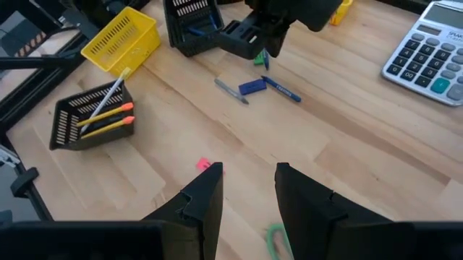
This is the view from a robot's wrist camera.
<question>Tool tip moves 600 millimetres along its heading. Still short of the grey pen afterwards?</question>
<answer>Nope</answer>
<question>gripper has to go left to reach the grey pen?</question>
<answer>Yep</answer>
